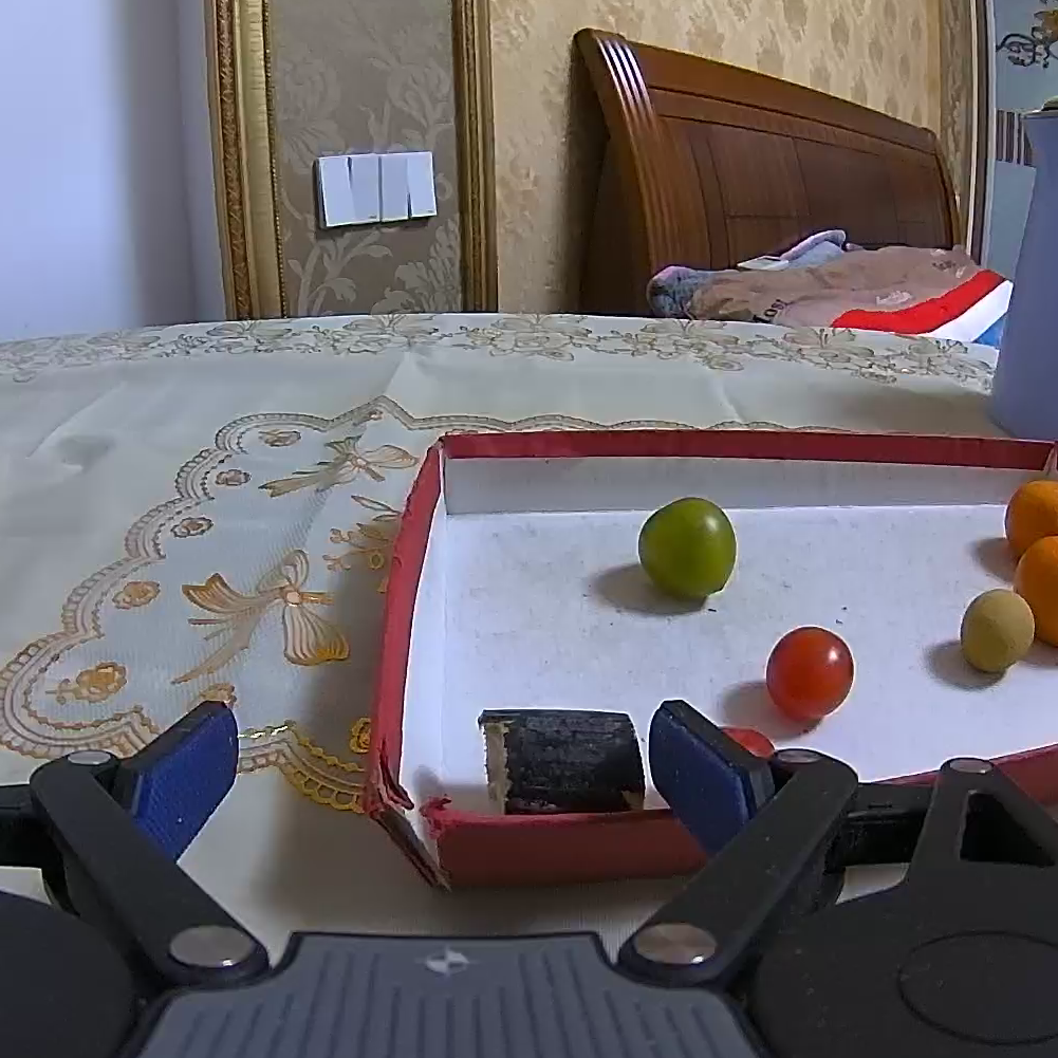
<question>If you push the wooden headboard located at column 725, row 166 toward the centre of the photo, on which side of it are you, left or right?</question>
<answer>right</answer>
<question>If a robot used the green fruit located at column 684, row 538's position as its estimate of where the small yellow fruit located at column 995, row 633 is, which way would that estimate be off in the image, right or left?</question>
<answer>left</answer>
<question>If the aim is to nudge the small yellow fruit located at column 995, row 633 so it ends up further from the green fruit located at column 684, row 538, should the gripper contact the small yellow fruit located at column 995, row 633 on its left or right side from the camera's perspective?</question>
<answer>left</answer>
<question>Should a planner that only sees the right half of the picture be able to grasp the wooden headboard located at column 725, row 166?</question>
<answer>yes</answer>
